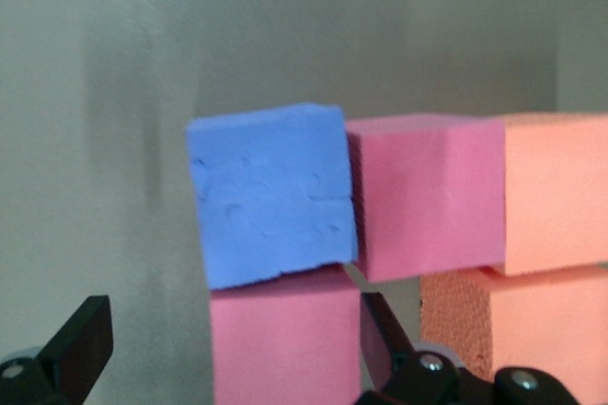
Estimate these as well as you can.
Question: Should the jaws be shifted right to match up with the light-blue cube located at [270, 169]?
A. No
B. Yes
Answer: B

Question: I'm trying to aim at the pebbly pink foam cube located at [428, 172] — tell me the sideways and up/down shift.
A. right by 7.3 cm, up by 4.9 cm
B. left by 7.3 cm, down by 4.9 cm
C. right by 7.3 cm, down by 4.9 cm
D. left by 7.3 cm, up by 4.9 cm
Answer: A

Question: please estimate depth for the pebbly pink foam cube located at [428, 172]
A. 15.9 cm
B. 52.6 cm
C. 28.9 cm
Answer: A

